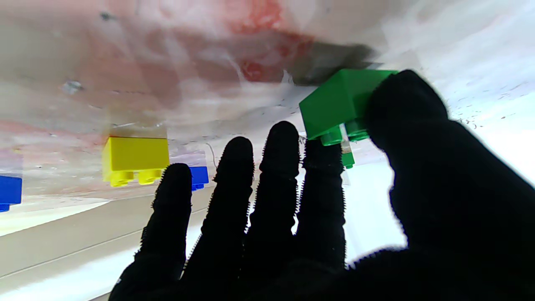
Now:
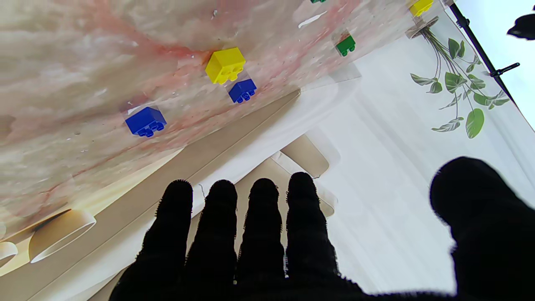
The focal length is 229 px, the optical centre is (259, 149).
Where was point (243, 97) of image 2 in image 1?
hidden
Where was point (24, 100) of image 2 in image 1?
out of view
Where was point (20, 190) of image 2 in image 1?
out of view
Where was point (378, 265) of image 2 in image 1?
out of view
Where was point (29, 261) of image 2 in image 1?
out of view
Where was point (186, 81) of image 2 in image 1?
[62, 158]
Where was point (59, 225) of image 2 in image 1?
out of view
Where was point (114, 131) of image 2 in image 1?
out of view
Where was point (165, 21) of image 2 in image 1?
out of view
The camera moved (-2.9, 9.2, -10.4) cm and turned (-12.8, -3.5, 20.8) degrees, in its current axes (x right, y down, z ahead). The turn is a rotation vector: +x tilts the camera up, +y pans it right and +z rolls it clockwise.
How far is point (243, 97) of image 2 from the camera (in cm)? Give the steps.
In image 1: hidden, so can't triangulate
Estimated depth ≈ 36.4 cm
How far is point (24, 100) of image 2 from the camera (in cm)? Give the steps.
In image 1: out of view, so can't triangulate
Estimated depth ≈ 15.8 cm
